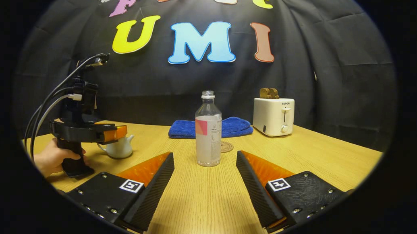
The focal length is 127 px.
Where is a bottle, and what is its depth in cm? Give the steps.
Position in the image: (208, 132)
Endpoints: (195, 128), (221, 128)
Size in pixels = 221 - 195 = 26 px
True size: about 5.4 cm
Distance = focal length * true size / size in pixels = 127 * 5.4 / 26 = 26.4 cm
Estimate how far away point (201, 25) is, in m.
0.649
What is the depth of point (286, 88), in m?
0.678
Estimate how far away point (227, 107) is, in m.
0.663
